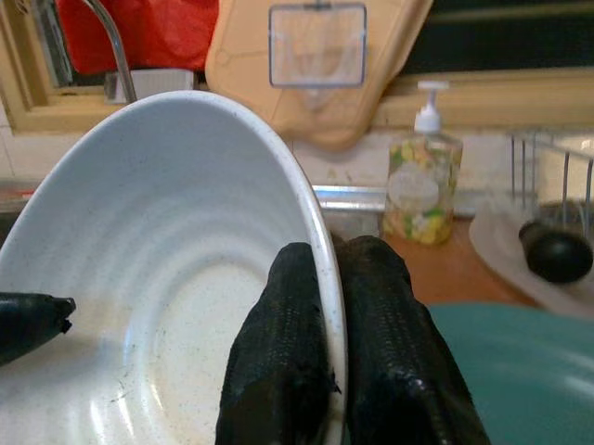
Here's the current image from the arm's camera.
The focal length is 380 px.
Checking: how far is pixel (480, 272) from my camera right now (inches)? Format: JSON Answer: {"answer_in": 14.9}
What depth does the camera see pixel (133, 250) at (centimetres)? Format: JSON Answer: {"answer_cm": 16.6}
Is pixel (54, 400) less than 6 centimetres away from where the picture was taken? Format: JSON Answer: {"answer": false}
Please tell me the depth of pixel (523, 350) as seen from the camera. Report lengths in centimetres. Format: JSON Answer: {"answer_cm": 24.2}
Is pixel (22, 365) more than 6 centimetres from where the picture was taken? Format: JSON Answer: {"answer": true}
